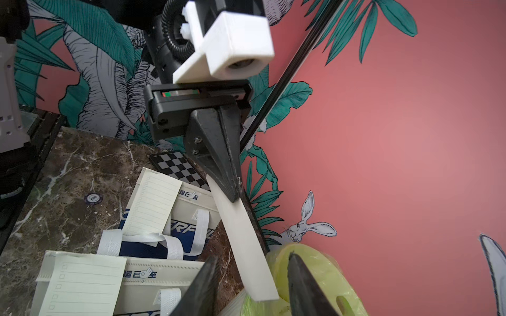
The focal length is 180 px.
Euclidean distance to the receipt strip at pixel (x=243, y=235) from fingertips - 6.3 cm
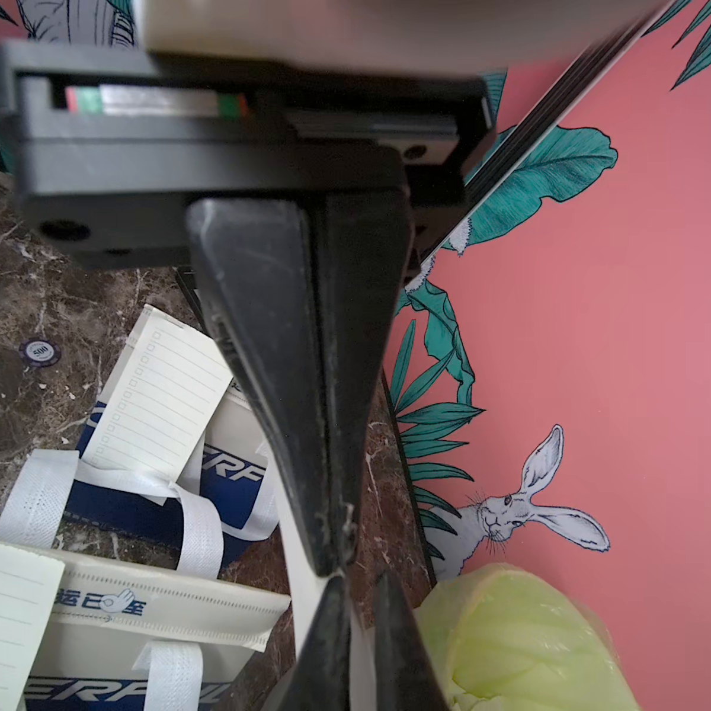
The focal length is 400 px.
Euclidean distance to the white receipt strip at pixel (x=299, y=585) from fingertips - 2.0 cm
